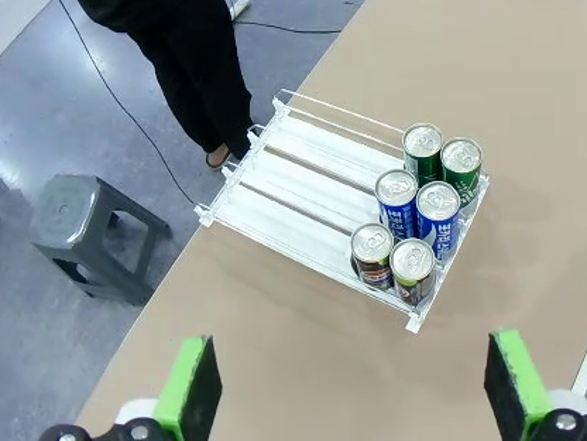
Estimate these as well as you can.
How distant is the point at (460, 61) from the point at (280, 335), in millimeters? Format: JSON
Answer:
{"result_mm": 551}
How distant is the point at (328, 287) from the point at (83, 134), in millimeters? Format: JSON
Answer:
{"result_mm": 1943}
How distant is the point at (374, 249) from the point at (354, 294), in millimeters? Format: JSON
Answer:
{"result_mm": 132}
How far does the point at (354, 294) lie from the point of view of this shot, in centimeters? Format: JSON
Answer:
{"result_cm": 69.6}
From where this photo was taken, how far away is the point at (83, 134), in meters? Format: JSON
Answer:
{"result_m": 2.267}
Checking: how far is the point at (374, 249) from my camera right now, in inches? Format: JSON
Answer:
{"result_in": 23.0}
